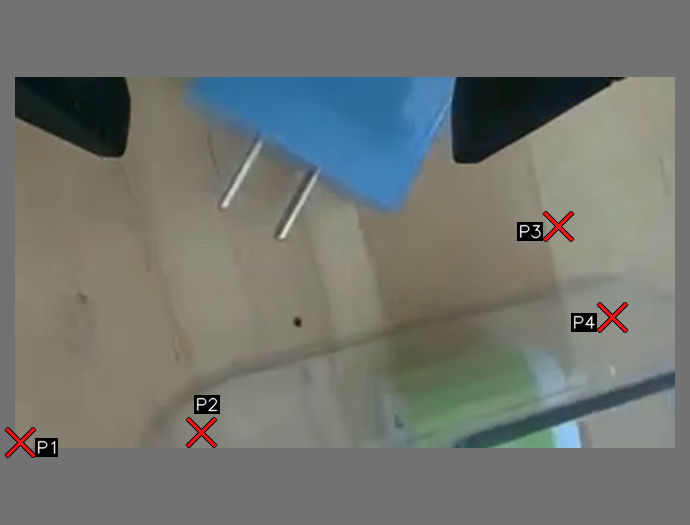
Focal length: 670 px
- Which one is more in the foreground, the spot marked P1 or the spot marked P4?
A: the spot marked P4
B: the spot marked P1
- B: the spot marked P1
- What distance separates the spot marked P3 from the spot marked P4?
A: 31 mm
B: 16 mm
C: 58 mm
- A: 31 mm
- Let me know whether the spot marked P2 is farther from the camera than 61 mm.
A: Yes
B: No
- A: Yes
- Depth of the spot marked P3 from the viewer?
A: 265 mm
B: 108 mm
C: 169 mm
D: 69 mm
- C: 169 mm
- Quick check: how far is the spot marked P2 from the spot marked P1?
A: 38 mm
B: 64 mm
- A: 38 mm
